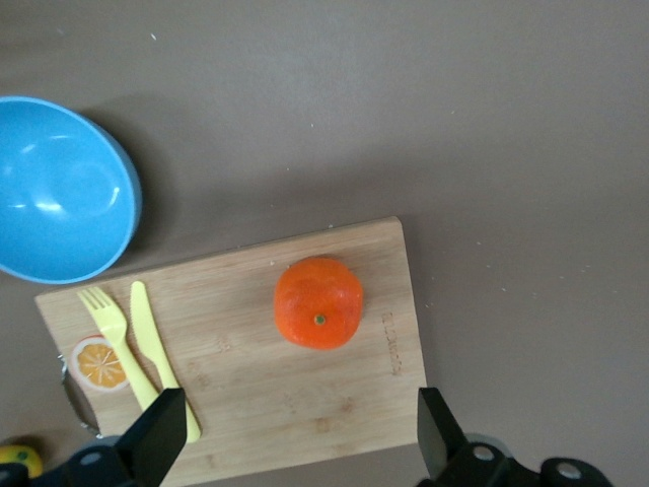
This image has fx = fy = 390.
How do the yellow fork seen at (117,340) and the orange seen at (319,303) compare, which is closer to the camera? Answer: Pretty sure it's the orange.
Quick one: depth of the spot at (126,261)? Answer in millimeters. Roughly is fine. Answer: Approximately 352 millimetres.
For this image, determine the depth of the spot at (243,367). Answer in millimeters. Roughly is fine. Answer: About 370 millimetres from the camera.
